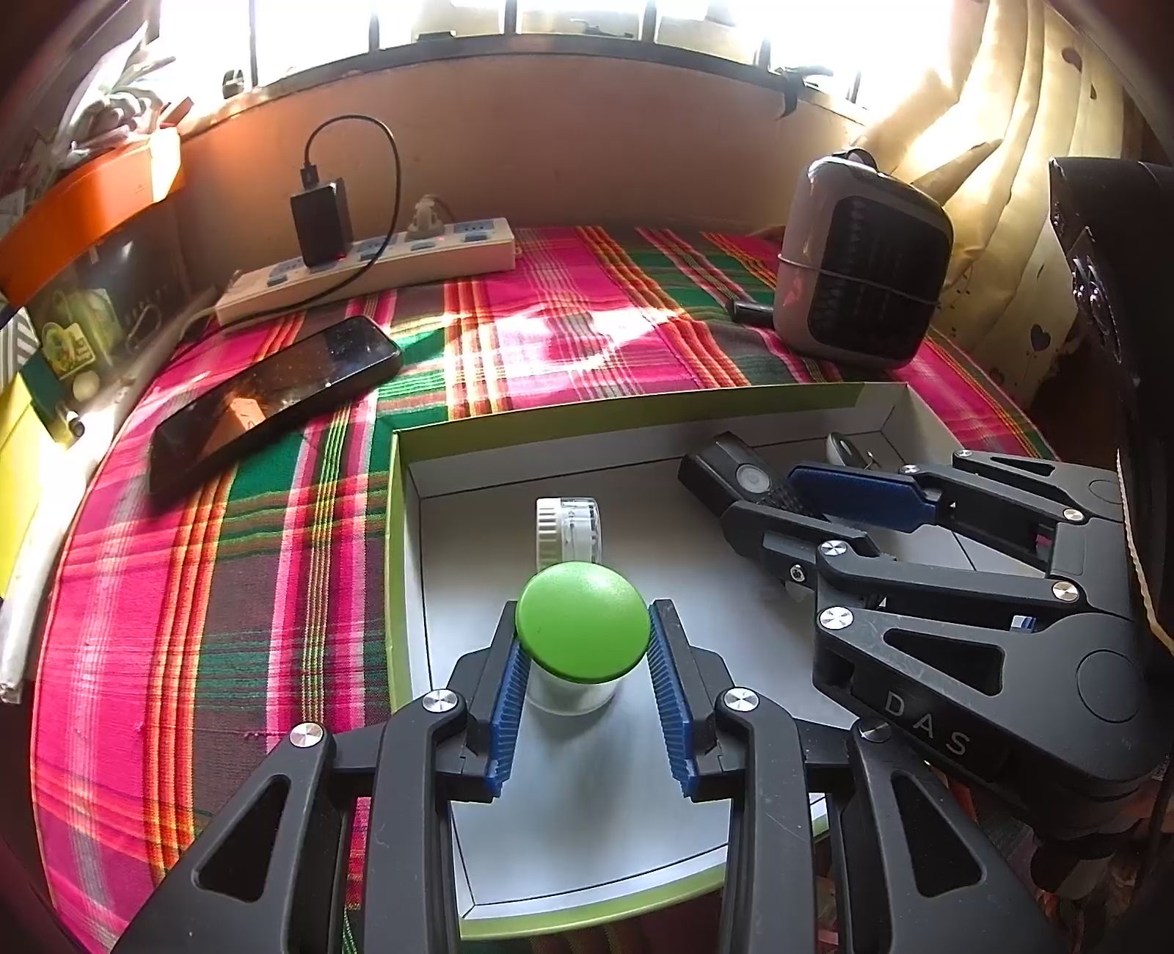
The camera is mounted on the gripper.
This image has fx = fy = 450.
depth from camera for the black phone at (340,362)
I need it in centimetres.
That's 21.0cm.

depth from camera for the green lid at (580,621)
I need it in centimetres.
That's 10.1cm.

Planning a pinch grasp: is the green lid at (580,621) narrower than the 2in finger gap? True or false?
true

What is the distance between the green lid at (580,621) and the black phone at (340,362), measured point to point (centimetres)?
Somewhere around 19.9cm.

